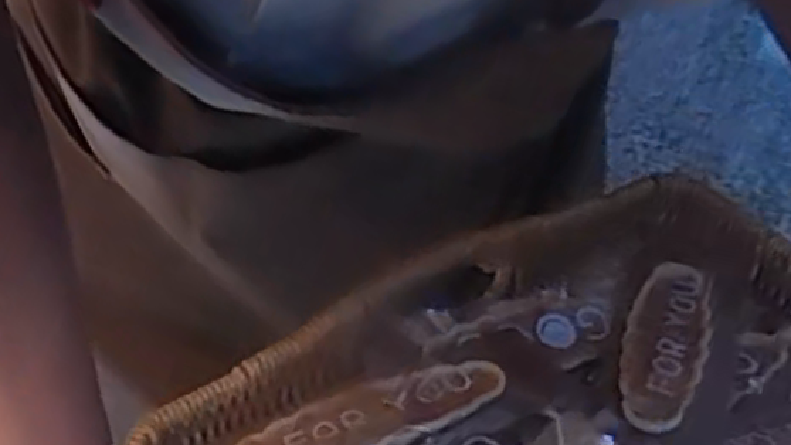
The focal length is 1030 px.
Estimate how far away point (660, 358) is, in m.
0.410
